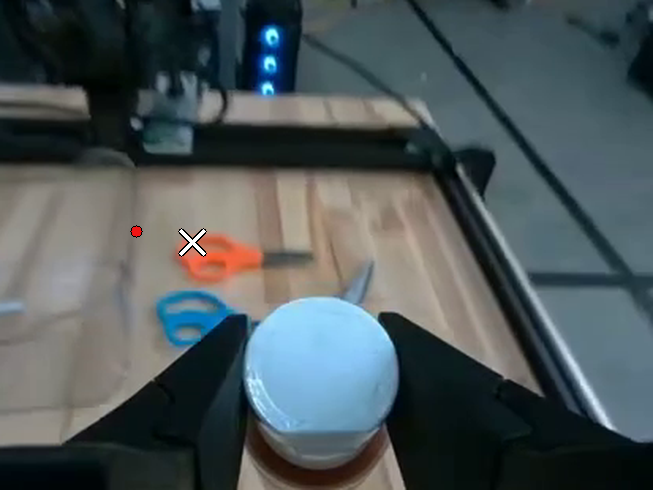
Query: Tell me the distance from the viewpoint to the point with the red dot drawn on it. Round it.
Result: The range from the camera to the point with the red dot drawn on it is 19 inches.
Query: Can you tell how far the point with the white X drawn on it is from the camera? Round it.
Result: From the look of it, the point with the white X drawn on it is 19 inches from the camera.
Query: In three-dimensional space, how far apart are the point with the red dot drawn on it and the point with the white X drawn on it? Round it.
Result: Going straight from the point with the red dot drawn on it to the point with the white X drawn on it covers 2 inches.
